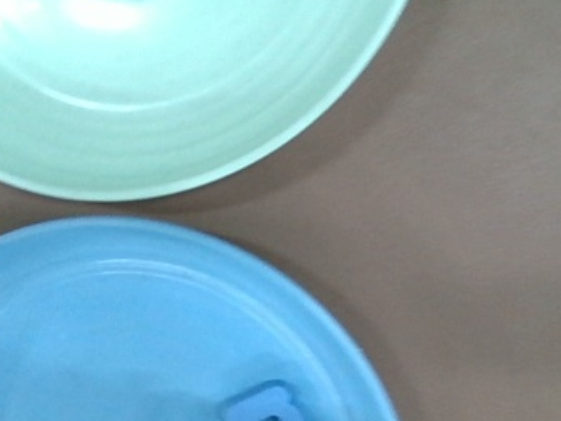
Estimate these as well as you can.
[request] Find a plate and give the pixel. Not visible? Then just say "unknown".
[reply] <12, 396>
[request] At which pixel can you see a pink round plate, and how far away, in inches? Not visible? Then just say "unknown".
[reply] unknown
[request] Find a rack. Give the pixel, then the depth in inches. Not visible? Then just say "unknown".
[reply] unknown
[request] Depth to the point at <21, 50>, please. Answer in a sentence.
[reply] From where the picture was taken, the point at <21, 50> is about 9.0 in away.
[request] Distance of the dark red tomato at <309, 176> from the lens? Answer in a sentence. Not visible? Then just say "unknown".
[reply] unknown
